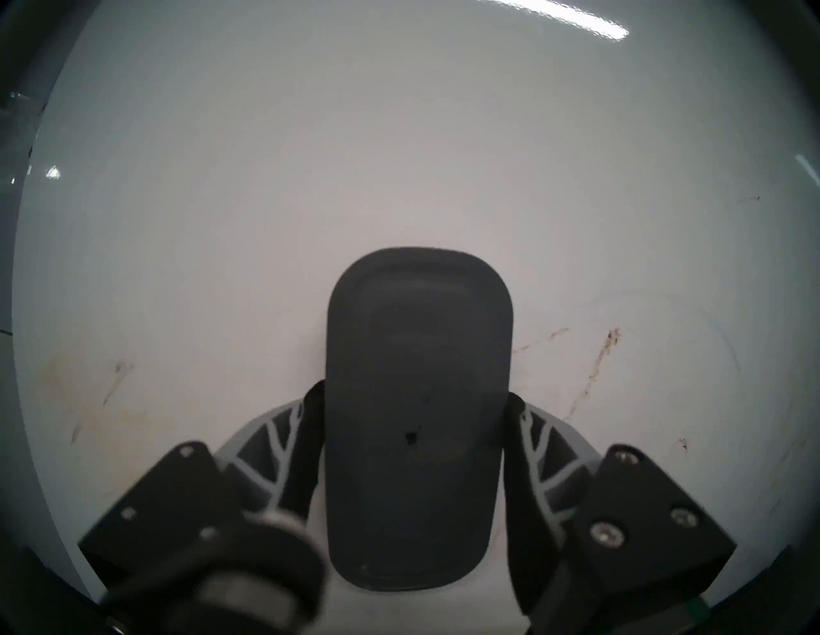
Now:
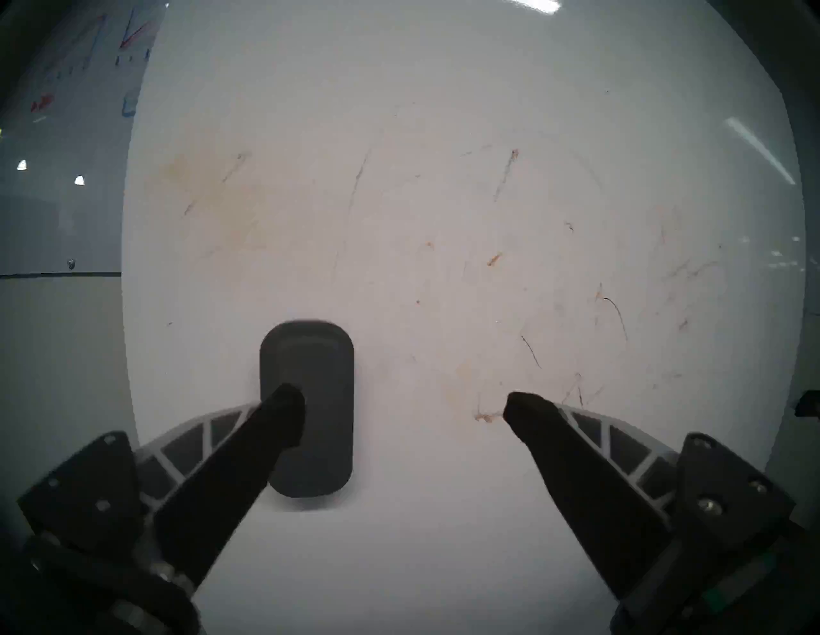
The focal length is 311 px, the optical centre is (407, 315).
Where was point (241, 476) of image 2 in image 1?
on the gripper
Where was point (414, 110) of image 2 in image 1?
hidden
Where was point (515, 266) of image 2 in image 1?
hidden
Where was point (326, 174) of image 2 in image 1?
[249, 408]
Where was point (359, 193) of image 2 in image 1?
hidden
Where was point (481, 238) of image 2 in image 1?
hidden
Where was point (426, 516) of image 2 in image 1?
out of view
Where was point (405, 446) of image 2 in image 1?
out of view
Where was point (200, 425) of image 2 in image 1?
on the gripper
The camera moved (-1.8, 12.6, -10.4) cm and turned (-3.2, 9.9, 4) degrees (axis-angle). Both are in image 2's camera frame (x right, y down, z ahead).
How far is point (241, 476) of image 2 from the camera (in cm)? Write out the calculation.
Match in image 1: it moves with the camera, so can't triangulate
Depth ≈ 8.1 cm
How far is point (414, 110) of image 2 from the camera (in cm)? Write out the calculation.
Match in image 1: hidden, so can't triangulate
Depth ≈ 21.0 cm
